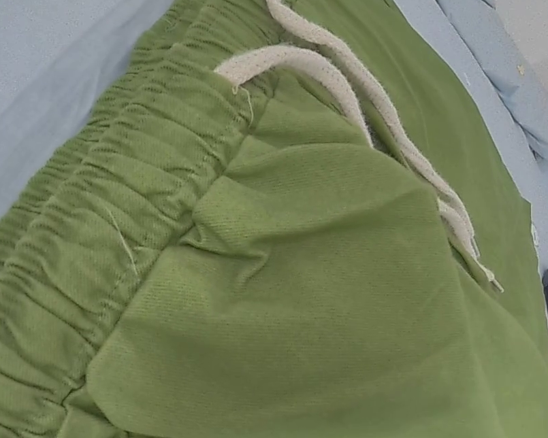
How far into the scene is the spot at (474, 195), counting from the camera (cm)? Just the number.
26.6
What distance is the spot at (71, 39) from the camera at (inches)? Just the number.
4.2
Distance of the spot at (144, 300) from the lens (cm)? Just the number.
7.5
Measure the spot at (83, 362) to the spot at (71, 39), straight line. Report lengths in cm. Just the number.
10.5
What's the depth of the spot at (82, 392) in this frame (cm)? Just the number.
6.5
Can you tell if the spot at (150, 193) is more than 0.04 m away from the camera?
Yes.
